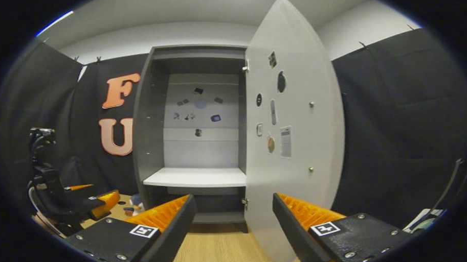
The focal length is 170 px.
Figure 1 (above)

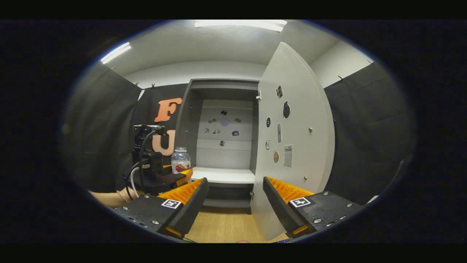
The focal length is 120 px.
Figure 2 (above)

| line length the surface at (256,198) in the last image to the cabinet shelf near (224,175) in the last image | 10 inches |
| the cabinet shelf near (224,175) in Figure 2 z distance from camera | 25 inches |
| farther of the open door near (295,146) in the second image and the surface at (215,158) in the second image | The surface at (215,158) in the second image |
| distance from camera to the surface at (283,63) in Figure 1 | 10 inches |
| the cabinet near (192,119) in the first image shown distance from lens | 33 inches |
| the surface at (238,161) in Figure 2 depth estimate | 33 inches |
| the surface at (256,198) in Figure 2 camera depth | 17 inches |
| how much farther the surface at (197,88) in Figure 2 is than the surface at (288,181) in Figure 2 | 16 inches |
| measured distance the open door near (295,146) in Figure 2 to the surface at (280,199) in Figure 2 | 6 inches |
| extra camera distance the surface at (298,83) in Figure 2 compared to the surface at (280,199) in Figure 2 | 4 inches |
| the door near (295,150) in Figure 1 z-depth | 9 inches |
